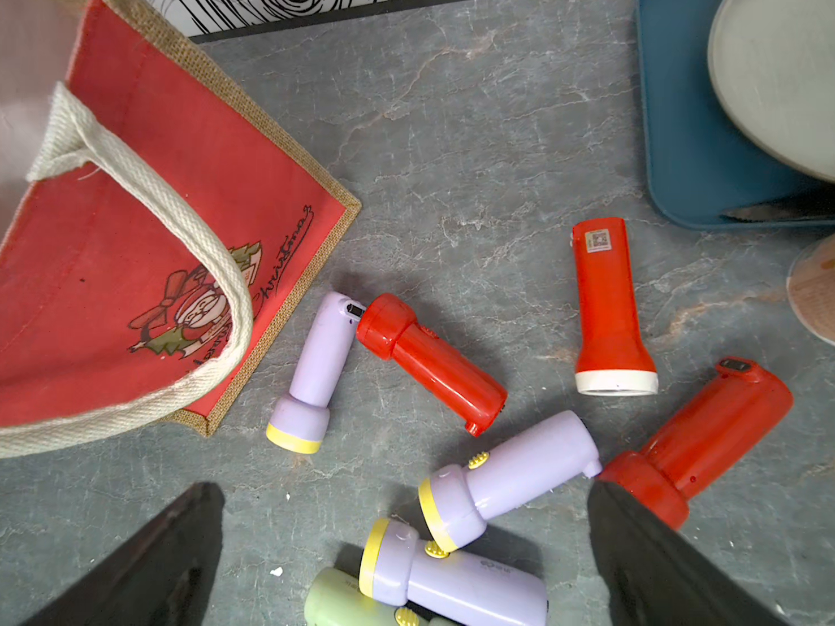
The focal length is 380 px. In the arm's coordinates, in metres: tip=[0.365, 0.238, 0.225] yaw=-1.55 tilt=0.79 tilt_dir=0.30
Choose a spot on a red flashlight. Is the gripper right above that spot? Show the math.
Red flashlight: at (744, 401)
Spot straight below the gripper: (483, 437)
Offset right in the image: about 0.159 m
Offset up in the image: about 0.026 m
Image right, in the arm's axes = (cos(yaw), sin(yaw)) = (cos(-1.55), sin(-1.55)) = (0.021, -1.000)
Image up, in the arm's axes = (-sin(yaw), cos(yaw)) = (1.000, 0.021)
Move = offset right * image right + offset up * image up = 0.159 * (0.021, -1.000) + 0.026 * (1.000, 0.021) = (0.029, -0.158) m
Goal = tip + move = (0.365, 0.238) + (0.029, -0.158) = (0.394, 0.080) m
Distance to move = sqrt(0.029^2 + (-0.158)^2) = 0.161 m
Lined up (within 0.02 m)? 0.161 >= 0.02, so no
